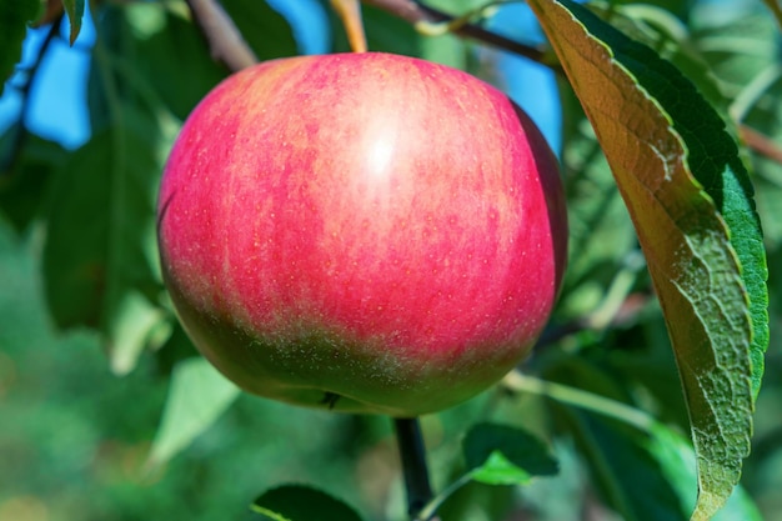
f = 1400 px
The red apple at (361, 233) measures 7.9 cm across.
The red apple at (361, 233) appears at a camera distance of 26.8 cm.
